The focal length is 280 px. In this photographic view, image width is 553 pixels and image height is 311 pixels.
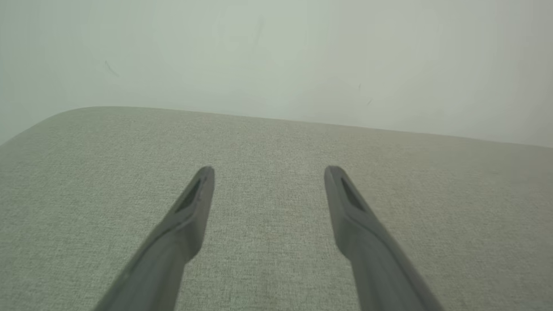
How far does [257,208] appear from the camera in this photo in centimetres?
25.9

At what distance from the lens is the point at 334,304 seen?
192 millimetres

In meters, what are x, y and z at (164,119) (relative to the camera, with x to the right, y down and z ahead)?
(-0.174, -0.056, 0.420)

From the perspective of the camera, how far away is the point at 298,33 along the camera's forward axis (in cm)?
57.9

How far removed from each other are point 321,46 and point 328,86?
88mm

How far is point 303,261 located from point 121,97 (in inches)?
23.14

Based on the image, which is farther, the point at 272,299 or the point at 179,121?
the point at 179,121

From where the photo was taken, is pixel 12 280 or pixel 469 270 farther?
pixel 469 270

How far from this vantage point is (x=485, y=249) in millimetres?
249

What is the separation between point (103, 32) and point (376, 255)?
67.3 cm

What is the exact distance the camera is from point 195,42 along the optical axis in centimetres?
57.2

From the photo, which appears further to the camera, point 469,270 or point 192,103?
point 192,103

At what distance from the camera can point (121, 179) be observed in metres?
0.275

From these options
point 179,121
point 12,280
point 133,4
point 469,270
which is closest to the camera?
point 12,280

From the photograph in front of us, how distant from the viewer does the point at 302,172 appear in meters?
0.318

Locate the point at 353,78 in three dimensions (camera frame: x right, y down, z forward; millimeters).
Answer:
(173, -174, 630)

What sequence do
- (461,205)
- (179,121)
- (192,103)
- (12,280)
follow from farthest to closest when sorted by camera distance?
(192,103) → (179,121) → (461,205) → (12,280)

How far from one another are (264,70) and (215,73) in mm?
108

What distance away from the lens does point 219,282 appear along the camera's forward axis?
7.66 inches

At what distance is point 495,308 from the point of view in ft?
0.667

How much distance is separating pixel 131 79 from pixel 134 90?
25 mm

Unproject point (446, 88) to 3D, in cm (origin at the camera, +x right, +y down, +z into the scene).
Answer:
(39.9, -15.6, 65.3)

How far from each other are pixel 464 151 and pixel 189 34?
0.548m
